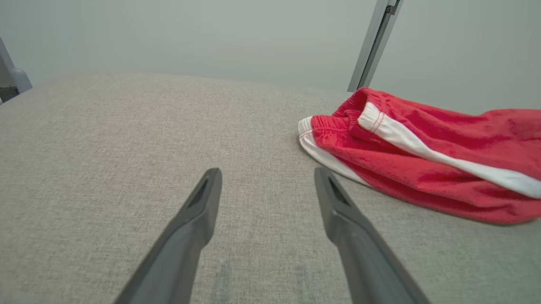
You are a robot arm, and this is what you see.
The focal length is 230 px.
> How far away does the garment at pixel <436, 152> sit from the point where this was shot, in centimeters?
18.8 centimeters
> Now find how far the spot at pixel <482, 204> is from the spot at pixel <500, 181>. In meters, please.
0.024 meters
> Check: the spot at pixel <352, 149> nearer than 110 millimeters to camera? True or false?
false
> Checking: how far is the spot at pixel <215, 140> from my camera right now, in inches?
9.7 inches
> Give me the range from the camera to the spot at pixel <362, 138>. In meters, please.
0.210 meters
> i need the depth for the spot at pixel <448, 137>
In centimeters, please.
20.6 centimeters
